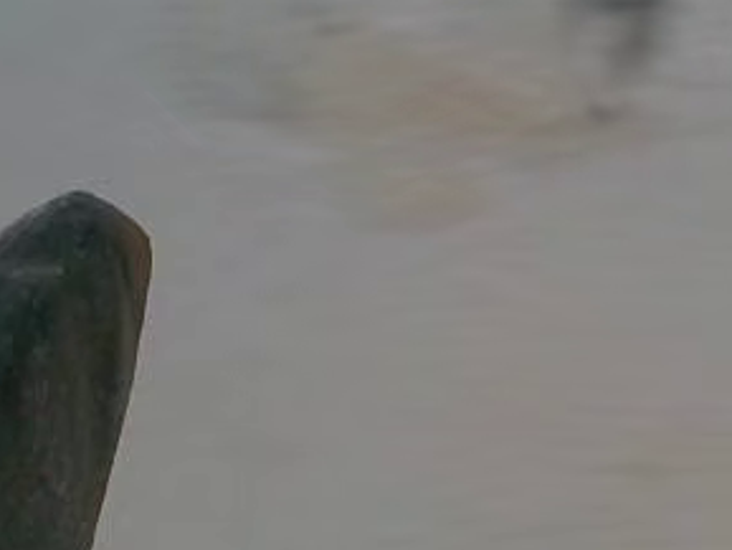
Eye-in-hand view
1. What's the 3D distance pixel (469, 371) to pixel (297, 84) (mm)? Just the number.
84
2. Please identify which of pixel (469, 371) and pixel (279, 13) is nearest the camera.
pixel (279, 13)
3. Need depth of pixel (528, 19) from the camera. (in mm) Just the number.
202
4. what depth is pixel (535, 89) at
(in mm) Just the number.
211
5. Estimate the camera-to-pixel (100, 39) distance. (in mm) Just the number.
233
